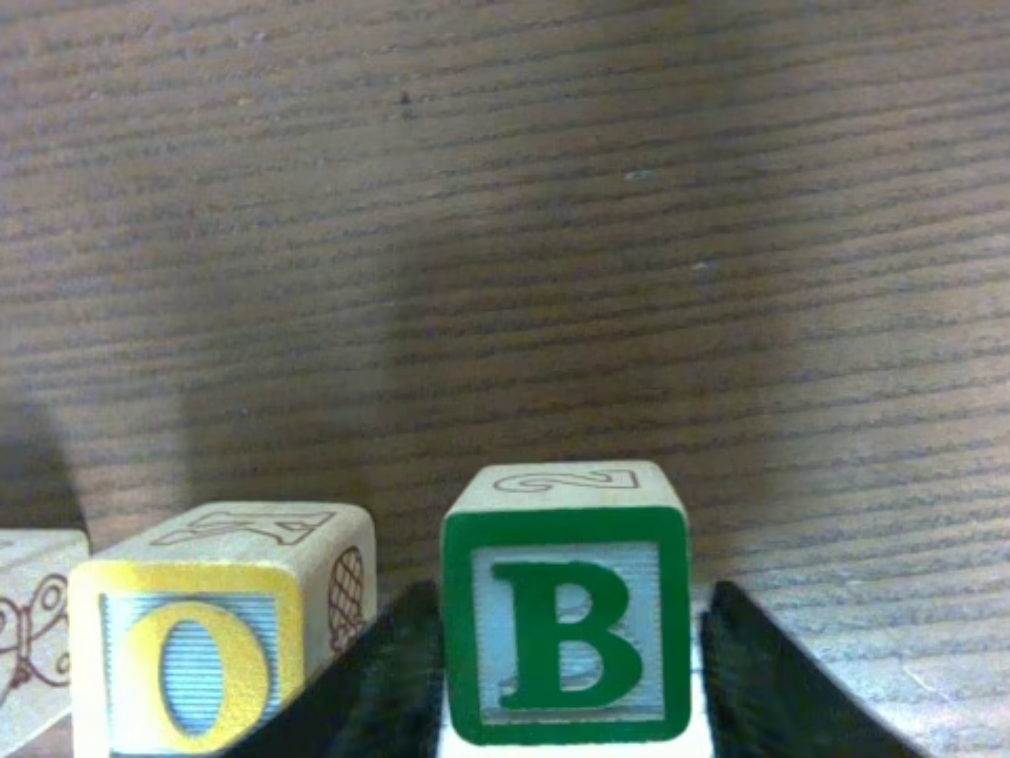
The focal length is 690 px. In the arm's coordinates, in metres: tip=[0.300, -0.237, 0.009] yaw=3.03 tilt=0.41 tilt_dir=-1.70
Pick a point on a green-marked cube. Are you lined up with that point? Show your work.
Green-marked cube: pixel (564, 535)
Spot straight below the gripper: (560, 621)
Gap right in the image ≈ 0.001 m
Gap up in the image ≈ 0.017 m
Image right, in the arm's axes = (cos(yaw), sin(yaw)) = (cos(3.03), sin(3.03)) = (-0.994, 0.111)
Image up, in the arm's axes = (-sin(yaw), cos(yaw)) = (-0.111, -0.994)
Move = gap right × image right + gap up × image up = 0.001 × (-0.994, 0.111) + 0.017 × (-0.111, -0.994) = (-0.003, -0.017) m
New position = tip + move = (0.300, -0.237) + (-0.003, -0.017) = (0.297, -0.254) m
Distance to move = √((-0.003)² + (-0.017)²) = 0.017 m
Lined up (within 0.02 m)? 0.017 < 0.02, so yes
